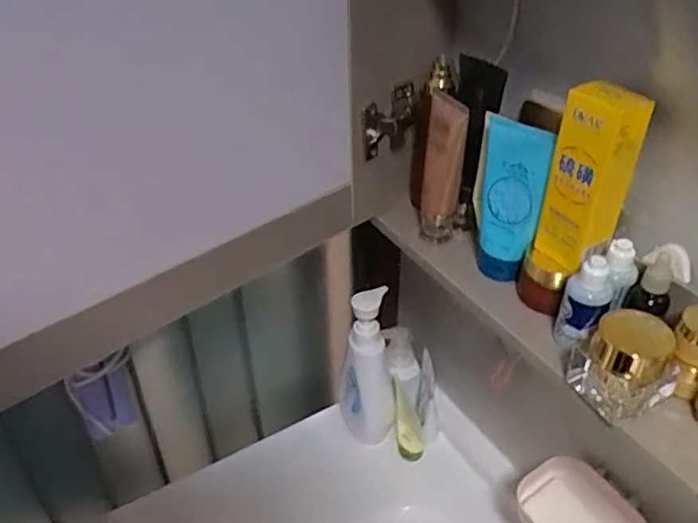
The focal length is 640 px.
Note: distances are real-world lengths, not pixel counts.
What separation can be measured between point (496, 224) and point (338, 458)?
1.590 ft

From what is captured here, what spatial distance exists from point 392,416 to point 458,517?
0.553 feet

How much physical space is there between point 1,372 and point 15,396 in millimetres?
28

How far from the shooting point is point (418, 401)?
0.94 meters

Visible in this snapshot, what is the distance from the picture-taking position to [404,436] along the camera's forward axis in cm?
94.4

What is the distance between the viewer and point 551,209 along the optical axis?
574mm

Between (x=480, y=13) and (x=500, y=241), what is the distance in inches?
9.10

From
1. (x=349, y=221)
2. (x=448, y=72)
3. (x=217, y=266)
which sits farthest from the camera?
(x=349, y=221)

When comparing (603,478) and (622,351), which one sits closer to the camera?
(622,351)

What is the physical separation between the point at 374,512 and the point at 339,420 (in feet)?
0.49

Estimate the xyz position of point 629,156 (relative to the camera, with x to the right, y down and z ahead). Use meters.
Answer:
(0.229, -0.085, 0.522)

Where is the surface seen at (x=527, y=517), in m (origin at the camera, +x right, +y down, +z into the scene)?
(0.201, 0.287, 0.720)

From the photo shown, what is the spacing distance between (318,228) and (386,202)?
148 millimetres

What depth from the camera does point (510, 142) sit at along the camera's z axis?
0.59 meters

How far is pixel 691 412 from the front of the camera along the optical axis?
1.703 feet

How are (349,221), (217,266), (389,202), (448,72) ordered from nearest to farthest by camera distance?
(217,266) < (448,72) < (349,221) < (389,202)

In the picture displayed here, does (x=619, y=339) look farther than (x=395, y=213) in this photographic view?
No

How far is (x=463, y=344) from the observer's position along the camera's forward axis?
862 mm

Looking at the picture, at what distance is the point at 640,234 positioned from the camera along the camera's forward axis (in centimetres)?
56.1

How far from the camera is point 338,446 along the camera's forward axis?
0.96 metres

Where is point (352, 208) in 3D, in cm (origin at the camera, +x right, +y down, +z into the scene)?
(0.4, -5.9, 71.6)

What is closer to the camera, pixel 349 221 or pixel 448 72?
pixel 448 72

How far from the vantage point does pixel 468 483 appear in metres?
0.91
